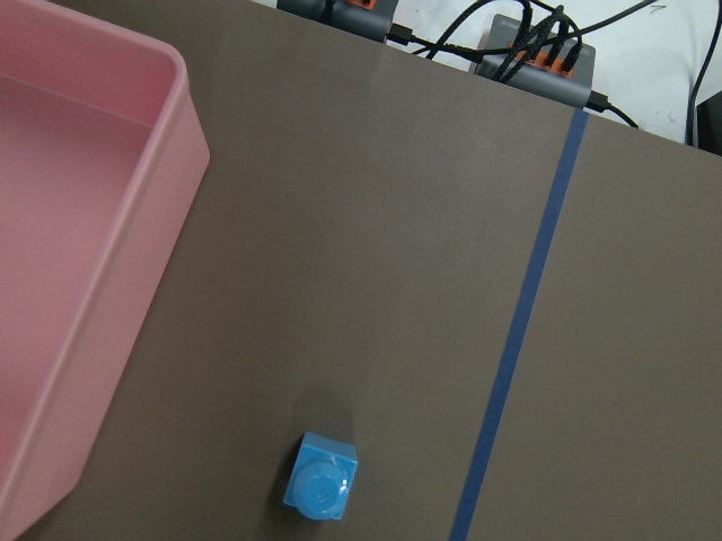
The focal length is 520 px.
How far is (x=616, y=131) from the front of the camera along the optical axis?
0.347 m

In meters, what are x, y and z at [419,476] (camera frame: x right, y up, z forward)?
(0.034, -0.123, 0.309)

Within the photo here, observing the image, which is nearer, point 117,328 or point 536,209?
point 117,328

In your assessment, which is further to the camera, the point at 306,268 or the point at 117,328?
the point at 306,268

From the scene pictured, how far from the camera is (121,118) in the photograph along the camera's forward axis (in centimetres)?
32.4

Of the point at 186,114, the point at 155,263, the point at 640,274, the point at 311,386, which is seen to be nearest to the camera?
the point at 186,114

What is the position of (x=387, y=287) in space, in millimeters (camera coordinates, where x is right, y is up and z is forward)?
(16, -12, 323)

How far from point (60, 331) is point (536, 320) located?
0.939 feet

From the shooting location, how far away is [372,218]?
12.90 inches

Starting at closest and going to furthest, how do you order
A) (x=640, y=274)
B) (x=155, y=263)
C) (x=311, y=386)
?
(x=155, y=263)
(x=311, y=386)
(x=640, y=274)

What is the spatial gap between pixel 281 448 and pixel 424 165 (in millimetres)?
195

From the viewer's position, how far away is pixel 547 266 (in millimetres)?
331

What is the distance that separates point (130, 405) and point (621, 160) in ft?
1.125

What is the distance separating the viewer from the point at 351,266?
323mm

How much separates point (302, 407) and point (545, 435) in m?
0.148

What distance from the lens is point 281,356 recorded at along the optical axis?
0.313m

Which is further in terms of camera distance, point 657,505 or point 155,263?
point 657,505

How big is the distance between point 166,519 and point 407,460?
0.142 metres

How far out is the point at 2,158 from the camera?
315mm

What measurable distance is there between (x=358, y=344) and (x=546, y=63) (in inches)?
11.17

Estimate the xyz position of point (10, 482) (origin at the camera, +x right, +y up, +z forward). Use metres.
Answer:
(-0.136, -0.083, 0.201)

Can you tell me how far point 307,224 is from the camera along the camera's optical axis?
324 millimetres

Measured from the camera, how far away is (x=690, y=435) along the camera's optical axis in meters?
0.323
